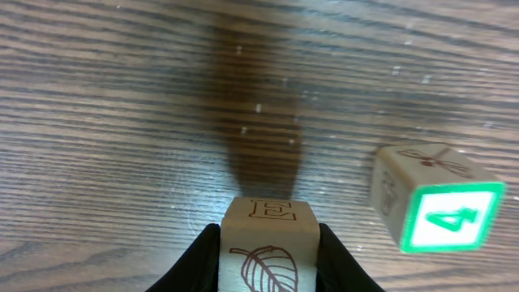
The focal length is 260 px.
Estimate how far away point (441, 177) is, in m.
0.088
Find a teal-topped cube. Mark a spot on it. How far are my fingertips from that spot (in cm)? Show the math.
Where the fingertips would meet: at (258, 240), depth ≈ 9.5 cm
Teal-topped cube: at (436, 194), depth ≈ 8.6 cm
Forward = object depth − fingertip depth = 8.6 − 9.5 = -0.9 cm
Right of the fingertips ≈ 5.8 cm
Down from the fingertips ≈ -1.8 cm
Total distance = √(forward² + right² + down²) = √((-0.9)² + 5.8² + (-1.8)²) = 6.1 cm
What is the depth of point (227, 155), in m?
0.112
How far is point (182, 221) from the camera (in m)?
0.126
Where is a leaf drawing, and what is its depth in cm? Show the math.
Location: (269, 268)
Opposite edges: (242, 268), (296, 268)
Size in the image = 296 − 242 = 54 px
Real size ≈ 1.7 cm
Depth = focal length × real size / size in the image = 260 × 1.7 / 54 = 8.2 cm
